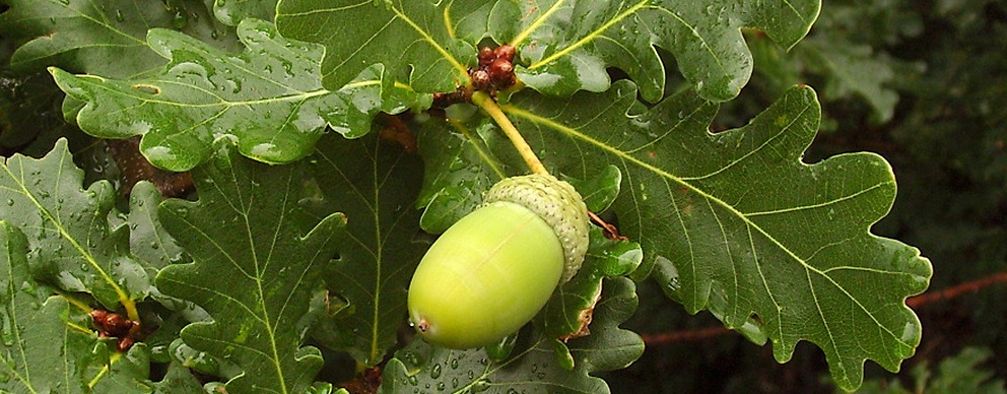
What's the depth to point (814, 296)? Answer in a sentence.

Seen from the camera, point (814, 296) lies at a depth of 22.9 centimeters.

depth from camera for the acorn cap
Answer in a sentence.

The acorn cap sits 21.6 centimeters from the camera.

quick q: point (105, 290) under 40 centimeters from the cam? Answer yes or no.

Yes

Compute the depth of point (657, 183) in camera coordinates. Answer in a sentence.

Point (657, 183) is at a depth of 23.5 centimeters.

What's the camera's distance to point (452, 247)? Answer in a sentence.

Point (452, 247) is at a depth of 20.7 centimeters.

